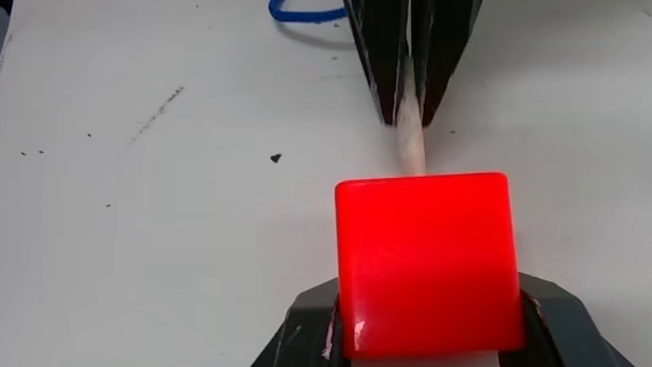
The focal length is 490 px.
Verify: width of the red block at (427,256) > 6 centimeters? No
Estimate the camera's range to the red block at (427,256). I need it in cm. 7.7 centimeters
